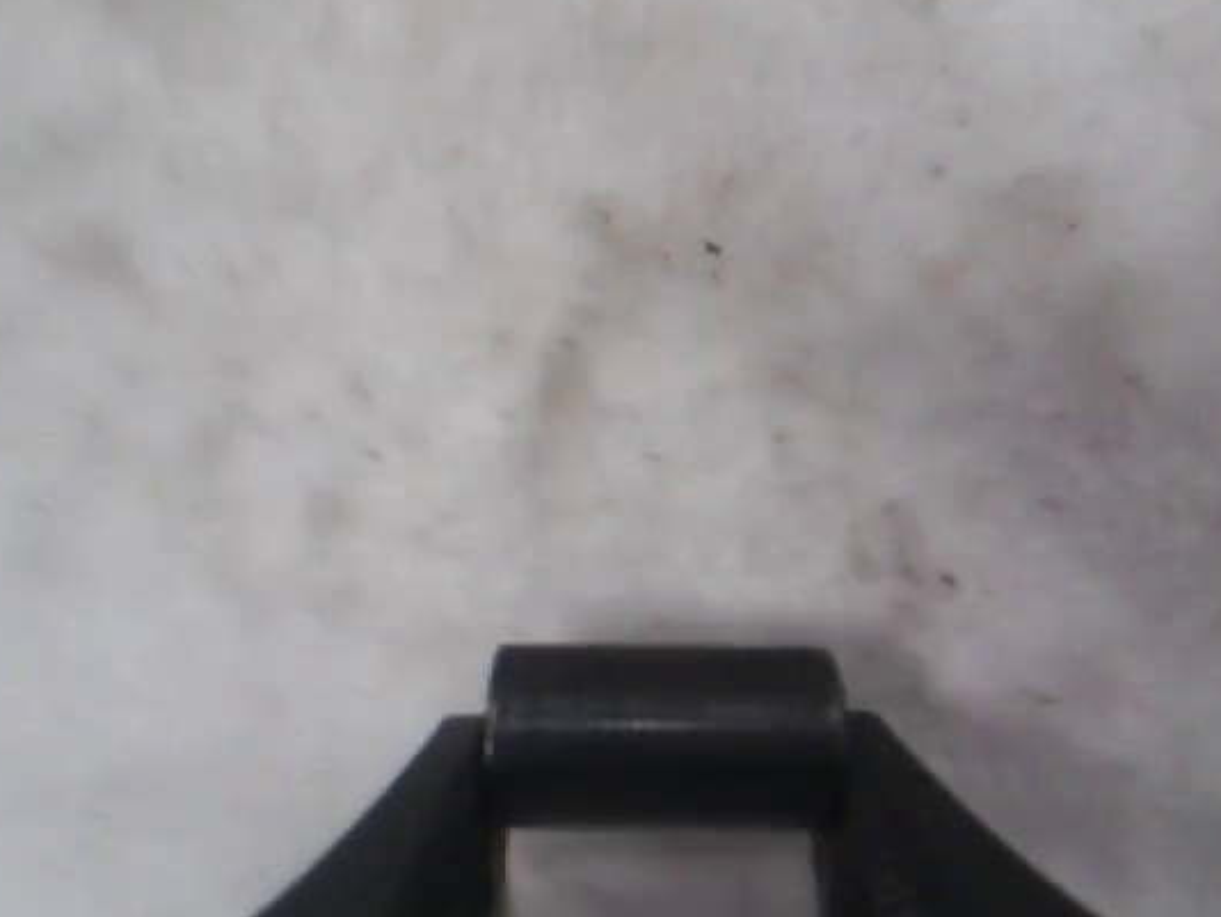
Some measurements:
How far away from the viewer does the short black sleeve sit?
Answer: 10.7 cm
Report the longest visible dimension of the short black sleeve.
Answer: 3.4 cm
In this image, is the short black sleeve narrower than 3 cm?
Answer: yes
